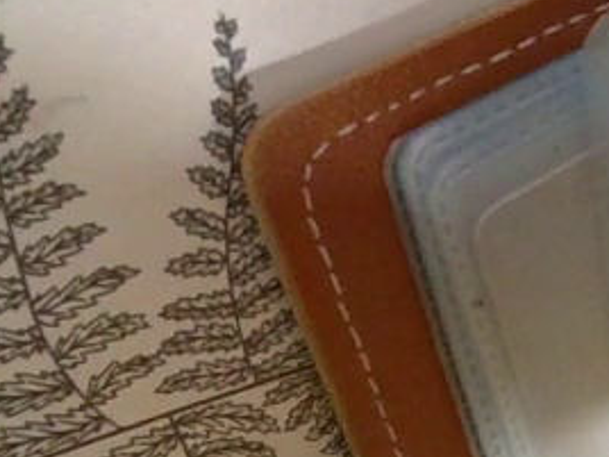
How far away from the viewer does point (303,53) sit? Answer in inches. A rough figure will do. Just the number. 3
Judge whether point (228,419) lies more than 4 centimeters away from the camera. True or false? true
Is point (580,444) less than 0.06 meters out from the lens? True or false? false
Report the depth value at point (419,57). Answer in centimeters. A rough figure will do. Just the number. 8
